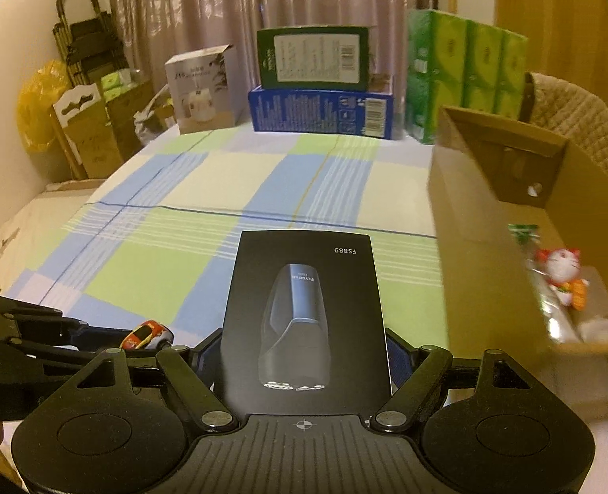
**Question:** Is it the spot at pixel (236,226) or the spot at pixel (388,176) that's farther from the camera?
**Answer:** the spot at pixel (388,176)

**Question:** Need the closer of the spot at pixel (248,254) and the dark green box @ (312,57) to the camera.
**Answer:** the spot at pixel (248,254)

**Question:** Camera-to-spot at pixel (301,198) range?
**Answer:** around 15.6 inches

**Question:** Need depth of the spot at pixel (450,349) from the camera.
**Answer:** around 8.3 inches

